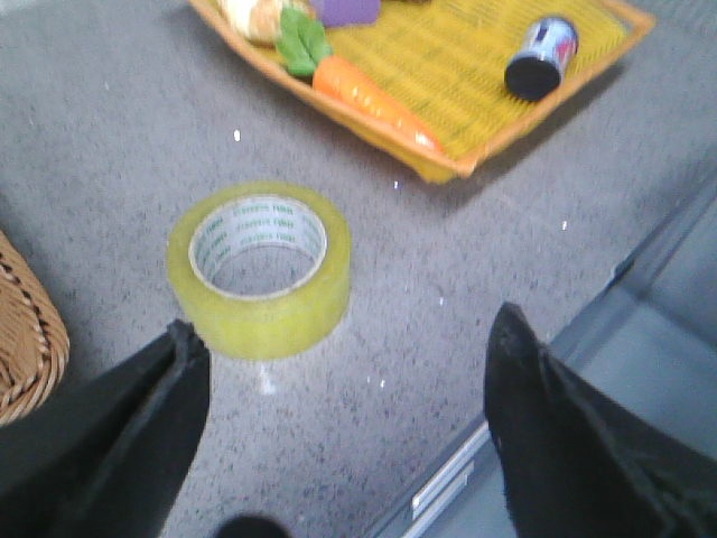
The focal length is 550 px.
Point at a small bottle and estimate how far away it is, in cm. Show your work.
Pixel: (536, 70)
Endpoints: (523, 47), (565, 71)
Size in the image = sqrt((565 - 523)**2 + (71 - 47)**2) = 48 px
Physical size ~ 4.0 cm
Depth = focal length * physical size / size in the image = 550 * 4.0 / 48 = 45.8 cm
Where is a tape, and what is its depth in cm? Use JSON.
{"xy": [244, 218], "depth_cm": 36.9}
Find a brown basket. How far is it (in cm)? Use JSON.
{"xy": [34, 335], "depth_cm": 26.8}
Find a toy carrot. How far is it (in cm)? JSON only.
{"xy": [309, 56], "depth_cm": 47.6}
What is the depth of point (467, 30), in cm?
56.2
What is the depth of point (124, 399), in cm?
7.9
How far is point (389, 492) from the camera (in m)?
0.290
